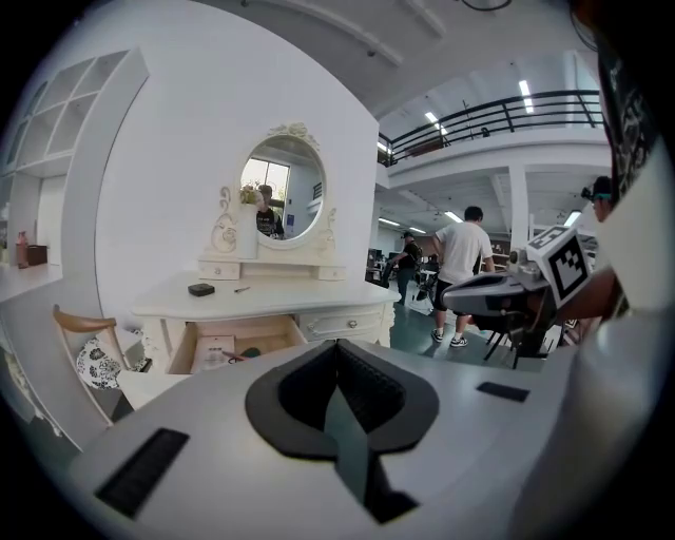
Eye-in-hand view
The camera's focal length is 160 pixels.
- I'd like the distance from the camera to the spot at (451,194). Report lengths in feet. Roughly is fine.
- 11 feet
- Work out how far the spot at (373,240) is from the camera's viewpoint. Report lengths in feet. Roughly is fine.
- 15 feet
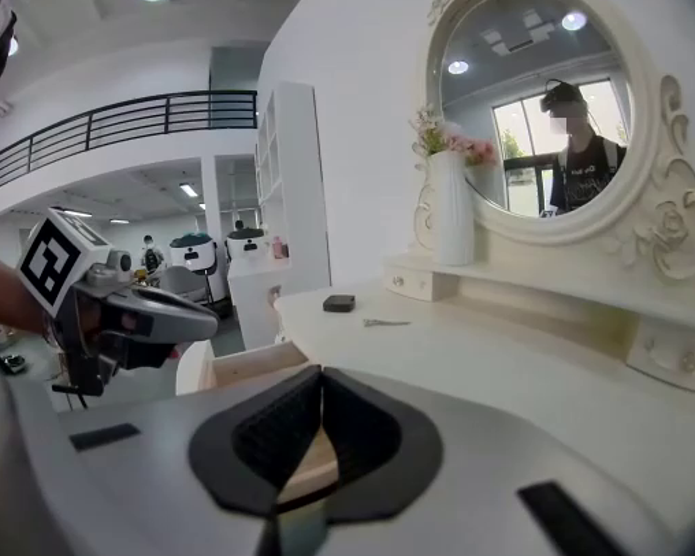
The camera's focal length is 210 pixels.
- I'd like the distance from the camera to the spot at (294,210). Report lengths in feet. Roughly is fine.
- 4 feet
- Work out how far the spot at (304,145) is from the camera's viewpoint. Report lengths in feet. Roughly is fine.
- 4 feet
